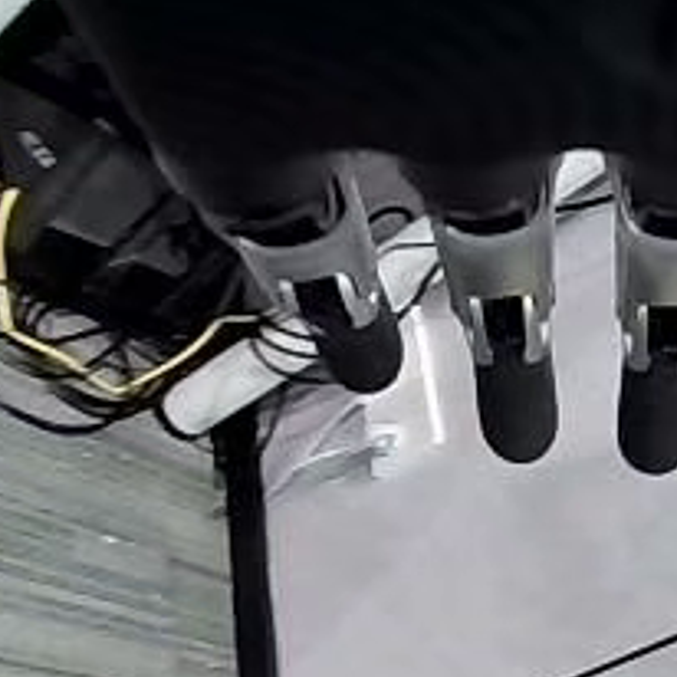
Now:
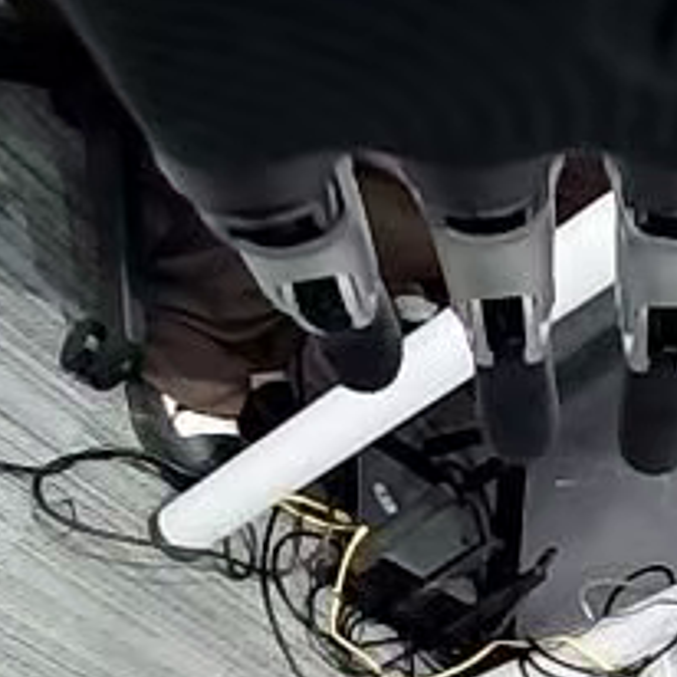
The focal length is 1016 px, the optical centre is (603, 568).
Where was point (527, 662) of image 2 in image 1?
[258, 339]
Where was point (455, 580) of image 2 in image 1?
[150, 245]
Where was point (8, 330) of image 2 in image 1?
out of view
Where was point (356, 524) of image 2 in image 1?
[4, 187]
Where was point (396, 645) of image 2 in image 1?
[99, 338]
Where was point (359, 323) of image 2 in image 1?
on the gripper
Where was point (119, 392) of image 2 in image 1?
out of view
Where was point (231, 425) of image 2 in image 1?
out of view
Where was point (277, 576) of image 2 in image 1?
out of view
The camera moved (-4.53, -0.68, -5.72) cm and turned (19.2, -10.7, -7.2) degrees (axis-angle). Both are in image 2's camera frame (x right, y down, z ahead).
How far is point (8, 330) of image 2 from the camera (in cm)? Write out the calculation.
In image 1: out of view, so can't triangulate
Depth ≈ 84.3 cm
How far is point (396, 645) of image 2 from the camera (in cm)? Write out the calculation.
In image 1: (99, 338)
Lens distortion: small
With the camera's turn undone = (99, 338) rotated by (-19.2, 10.7, 7.2) degrees = (337, 642)
Parallax in x = 337 − 396 = -59 px
Pixels from centre = 337 − 603 = -266 px
Depth = (focal length × move right − pixels from centre × move ahead) ÷ parallax = (1016 × (-4.53) − (-266) × (-5.72)) ÷ (-59) = (-4602.48 − 1521.52) ÷ (-59) = -6124 ÷ (-59) = 103.8 cm
